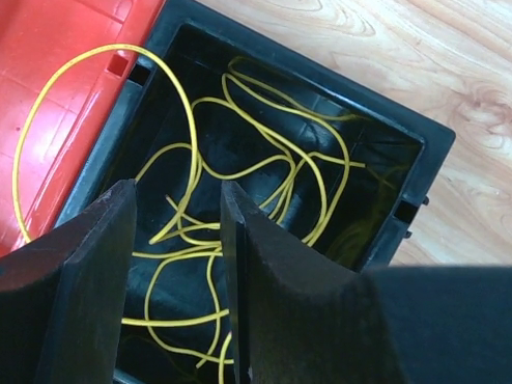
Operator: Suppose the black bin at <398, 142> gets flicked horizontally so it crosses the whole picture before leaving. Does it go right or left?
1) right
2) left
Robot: 2
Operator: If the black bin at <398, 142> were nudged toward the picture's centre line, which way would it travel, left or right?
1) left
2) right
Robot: 1
